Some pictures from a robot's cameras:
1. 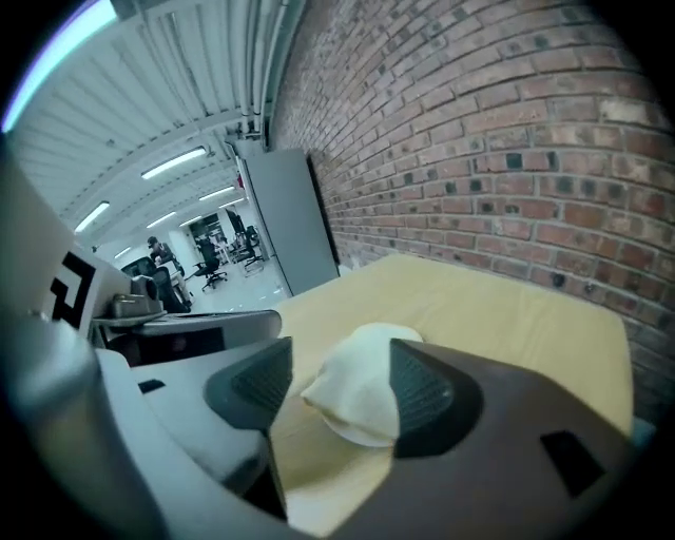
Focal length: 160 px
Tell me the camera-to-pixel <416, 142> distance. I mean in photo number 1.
46.3 cm
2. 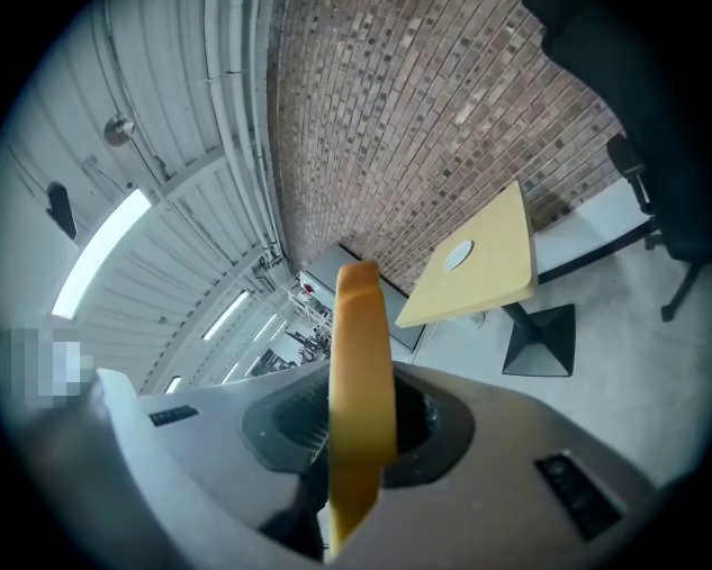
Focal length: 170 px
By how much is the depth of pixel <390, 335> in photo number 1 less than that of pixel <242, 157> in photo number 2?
101.9 cm
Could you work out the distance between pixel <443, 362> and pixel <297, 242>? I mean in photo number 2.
274.2 cm
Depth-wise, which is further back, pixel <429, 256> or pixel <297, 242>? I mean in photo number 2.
Pixel <297, 242>
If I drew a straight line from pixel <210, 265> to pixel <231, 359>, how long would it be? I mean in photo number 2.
405.9 cm
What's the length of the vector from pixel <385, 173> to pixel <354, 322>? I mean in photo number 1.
68.1 cm
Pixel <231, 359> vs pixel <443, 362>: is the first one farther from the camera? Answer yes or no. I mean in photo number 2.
Yes
